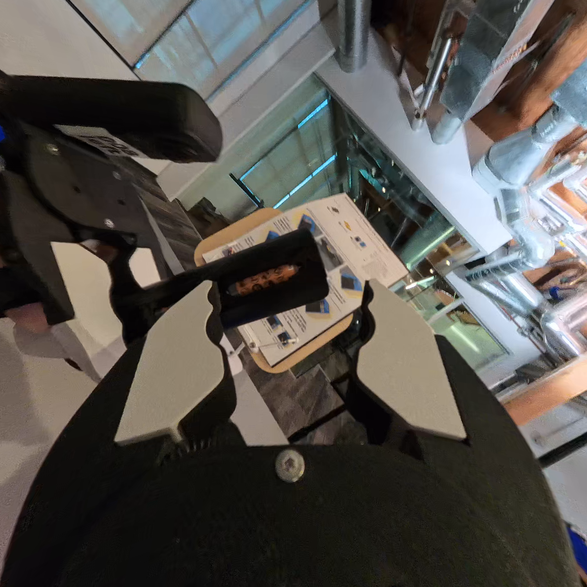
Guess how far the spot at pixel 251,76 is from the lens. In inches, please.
114.8in

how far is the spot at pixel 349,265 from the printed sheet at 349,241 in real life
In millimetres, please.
71mm

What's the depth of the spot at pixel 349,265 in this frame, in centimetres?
57.3cm

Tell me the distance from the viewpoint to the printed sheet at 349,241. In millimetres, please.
607mm

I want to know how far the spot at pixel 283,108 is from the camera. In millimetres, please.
3204mm

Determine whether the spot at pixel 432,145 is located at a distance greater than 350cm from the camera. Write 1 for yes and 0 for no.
0

